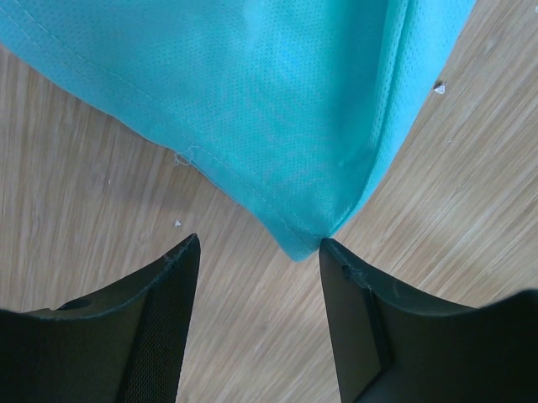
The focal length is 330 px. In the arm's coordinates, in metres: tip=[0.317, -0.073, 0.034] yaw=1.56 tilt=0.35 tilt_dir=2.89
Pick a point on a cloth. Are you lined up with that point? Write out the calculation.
Cloth: at (290, 100)
Where the gripper would land: (259, 223)
Gap right in the picture ≈ 0.013 m
Gap up in the picture ≈ 0.059 m
Picture right, in the arm's axes = (cos(yaw), sin(yaw)) = (cos(1.56), sin(1.56)) = (0.011, 1.000)
Picture up, in the arm's axes = (-sin(yaw), cos(yaw)) = (-1.000, 0.011)
Move = gap right × picture right + gap up × picture up = 0.013 × (0.011, 1.000) + 0.059 × (-1.000, 0.011) = (-0.059, 0.014) m
New position = tip + move = (0.317, -0.073) + (-0.059, 0.014) = (0.258, -0.059) m
Distance to move = √((-0.059)² + 0.014²) = 0.061 m
Lined up (within 0.02 m)? 0.061 ≥ 0.02, so no
